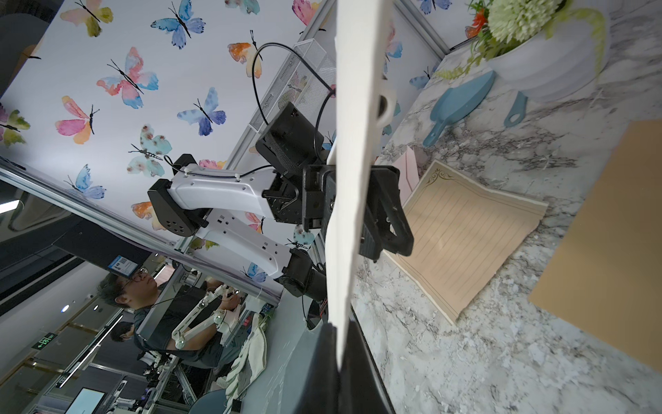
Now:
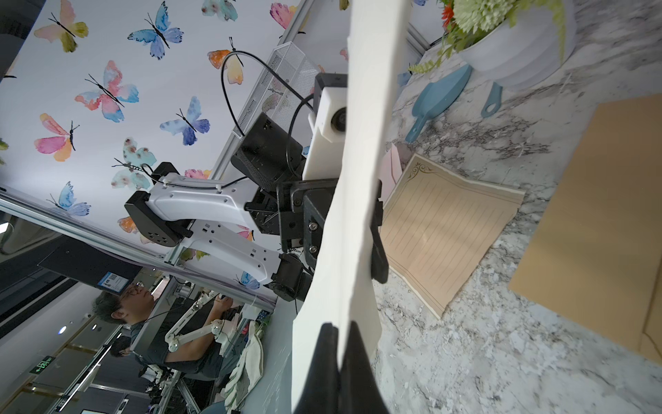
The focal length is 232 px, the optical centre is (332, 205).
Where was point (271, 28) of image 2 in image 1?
[292, 23]
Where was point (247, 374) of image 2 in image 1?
[249, 365]
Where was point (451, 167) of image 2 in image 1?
[470, 175]
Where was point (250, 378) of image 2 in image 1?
[252, 370]
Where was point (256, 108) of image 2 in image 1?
[273, 102]
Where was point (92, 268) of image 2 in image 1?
[103, 251]
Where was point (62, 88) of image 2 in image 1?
[84, 72]
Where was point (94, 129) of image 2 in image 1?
[113, 114]
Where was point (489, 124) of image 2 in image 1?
[512, 134]
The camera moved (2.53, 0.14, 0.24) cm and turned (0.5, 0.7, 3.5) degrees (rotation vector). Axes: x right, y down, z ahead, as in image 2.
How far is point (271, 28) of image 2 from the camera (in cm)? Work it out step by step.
Same point in image 1: (292, 23)
Lens distortion: small, but non-square pixels can throw off triangulation
Depth by eye ≈ 71.4 cm
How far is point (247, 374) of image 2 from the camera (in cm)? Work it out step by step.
Same point in image 1: (249, 365)
Lens distortion: small, but non-square pixels can throw off triangulation
Depth by eye ≈ 75.2 cm
